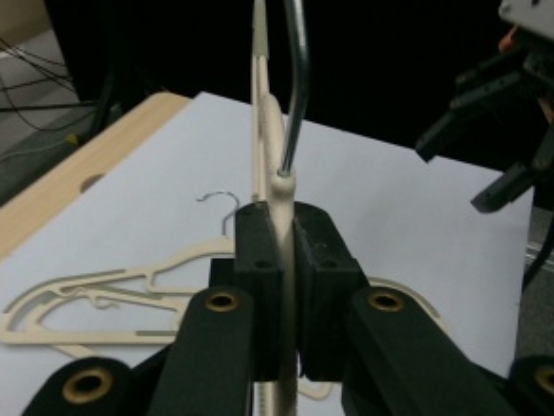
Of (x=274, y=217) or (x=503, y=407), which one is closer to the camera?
(x=503, y=407)

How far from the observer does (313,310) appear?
79mm

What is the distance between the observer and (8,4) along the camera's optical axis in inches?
54.83

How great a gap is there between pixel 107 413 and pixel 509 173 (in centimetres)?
30.2

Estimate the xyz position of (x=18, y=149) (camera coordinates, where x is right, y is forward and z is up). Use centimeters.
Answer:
(-101.0, 152.5, 23.0)

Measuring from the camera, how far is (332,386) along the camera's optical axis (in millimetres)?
354

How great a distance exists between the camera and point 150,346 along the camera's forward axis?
1.213 ft

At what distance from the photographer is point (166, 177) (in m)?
0.528

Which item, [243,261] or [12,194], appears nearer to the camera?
[243,261]

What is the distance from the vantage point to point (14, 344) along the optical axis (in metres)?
0.363

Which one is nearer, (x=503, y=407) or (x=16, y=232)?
(x=503, y=407)

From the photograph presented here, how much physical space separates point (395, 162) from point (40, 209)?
0.470 m

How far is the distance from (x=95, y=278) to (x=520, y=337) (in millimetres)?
1042

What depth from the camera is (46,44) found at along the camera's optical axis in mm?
1906

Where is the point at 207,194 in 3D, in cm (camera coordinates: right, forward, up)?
(-8.7, 50.7, 1.7)

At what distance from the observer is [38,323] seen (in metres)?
0.377

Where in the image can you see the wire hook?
[300,76]

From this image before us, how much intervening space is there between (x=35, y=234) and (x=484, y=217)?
1.759 feet
